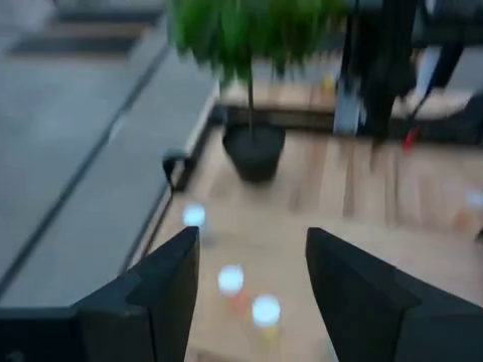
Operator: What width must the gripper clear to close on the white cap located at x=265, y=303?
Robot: roughly 2.7 cm
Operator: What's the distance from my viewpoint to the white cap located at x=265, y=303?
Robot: 31.4 cm or so.
